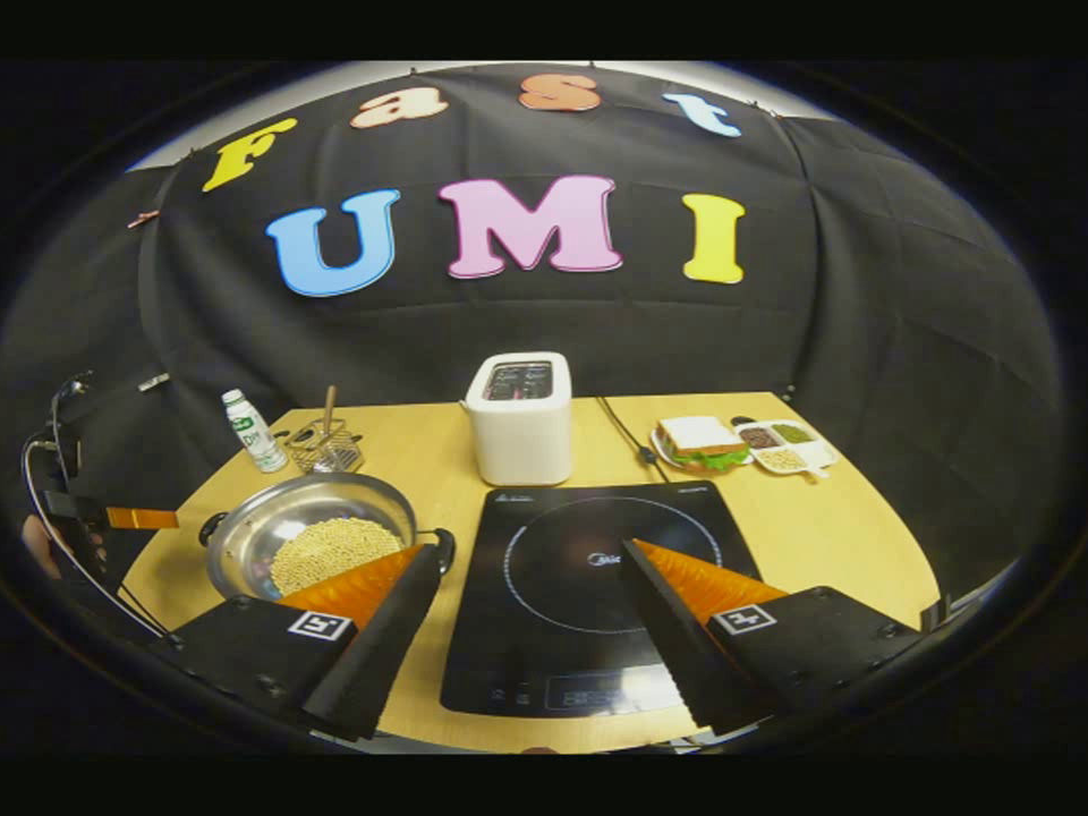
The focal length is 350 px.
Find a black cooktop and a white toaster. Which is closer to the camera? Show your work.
Black cooktop: pixel (593, 589), depth ≈ 26.2 cm
White toaster: pixel (519, 417), depth ≈ 38.7 cm
Depths: 26.2 < 38.7
Closer to the camera: black cooktop
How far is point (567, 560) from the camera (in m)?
0.30
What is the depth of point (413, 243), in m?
0.58
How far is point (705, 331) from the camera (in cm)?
67.3
